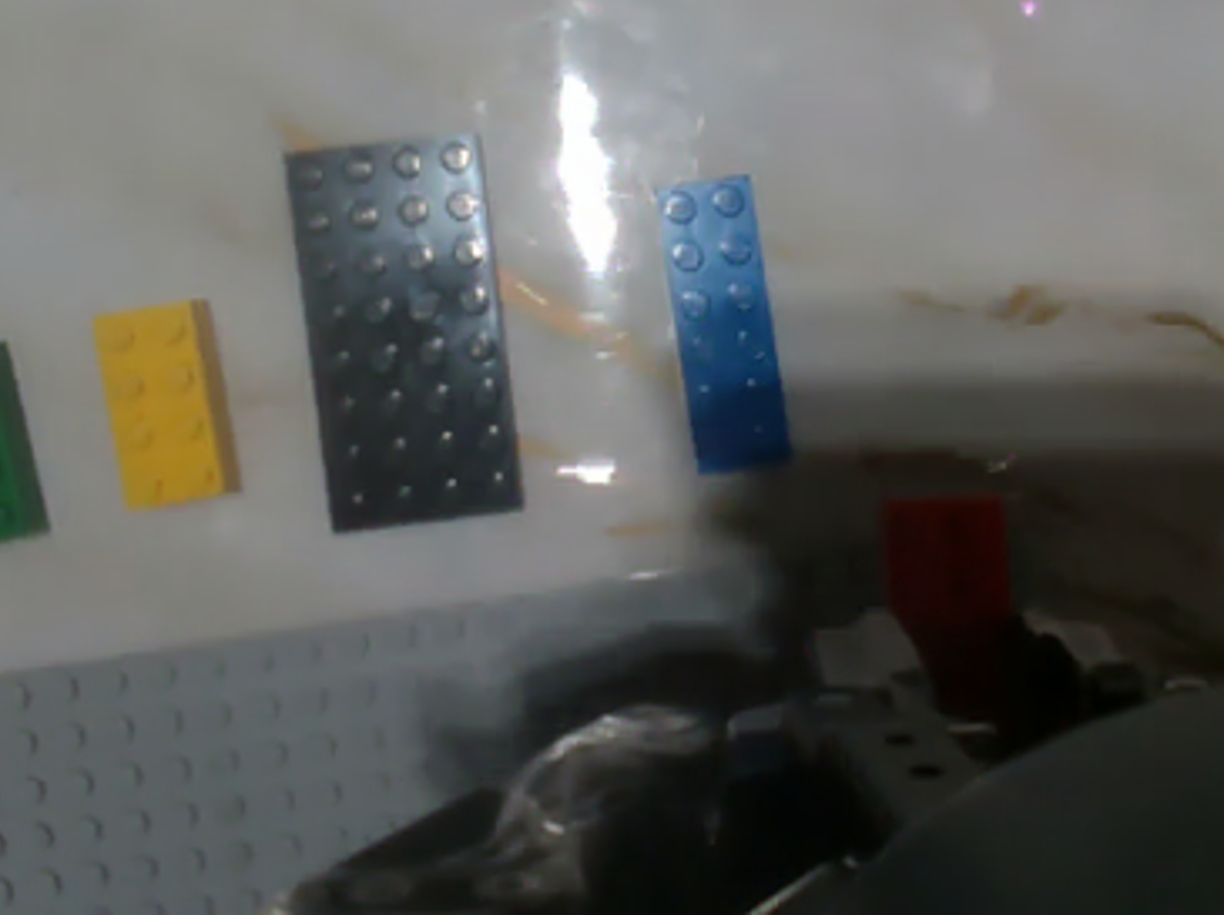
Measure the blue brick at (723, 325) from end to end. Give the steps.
True size ≈ 4.8 cm
Opposite edges: (702, 181), (744, 466)
Size in pixels = √((744 − 702)² + (466 − 181)²) = 288 px
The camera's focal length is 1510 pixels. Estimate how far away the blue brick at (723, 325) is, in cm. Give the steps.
Distance = focal length × true size ÷ size in pixels = 1510 × 4.8 ÷ 288 = 25.2 cm
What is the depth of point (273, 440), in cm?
25.4
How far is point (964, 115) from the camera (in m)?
0.26
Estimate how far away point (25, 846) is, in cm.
25.3
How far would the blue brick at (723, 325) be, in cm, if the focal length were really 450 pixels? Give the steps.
Distance = focal length × true size ÷ size in pixels = 450 × 4.8 ÷ 288 = 7.5 cm
